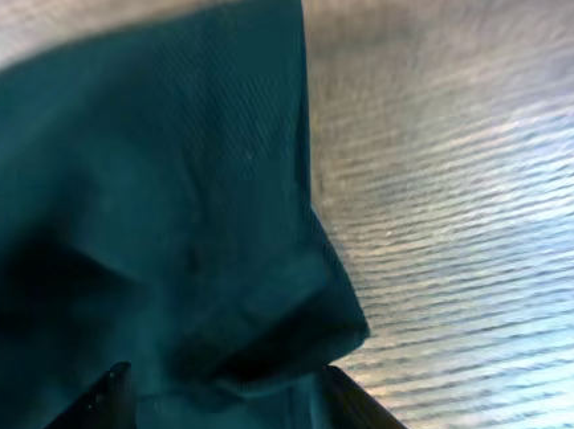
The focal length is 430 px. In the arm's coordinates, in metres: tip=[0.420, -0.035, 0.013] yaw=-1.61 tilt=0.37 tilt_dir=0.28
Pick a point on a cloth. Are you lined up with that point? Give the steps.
Cloth: at (68, 229)
Where the gripper would land: (244, 343)
Error right in the image ≈ -0.052 m
Error up in the image ≈ 0.032 m
Image right, in the arm's axes = (cos(yaw), sin(yaw)) = (cos(-1.61), sin(-1.61)) = (-0.039, -0.999)
Image up, in the arm's axes = (-sin(yaw), cos(yaw)) = (0.999, -0.039)
Move = error right × image right + error up × image up = -0.052 × (-0.039, -0.999) + 0.032 × (0.999, -0.039) = (0.034, 0.051) m
Target = tip + move = (0.420, -0.035) + (0.034, 0.051) = (0.454, 0.016) m
Distance to move = √(0.034² + 0.051²) = 0.061 m
Lined up (within 0.02 m)? 0.061 ≥ 0.02, so no
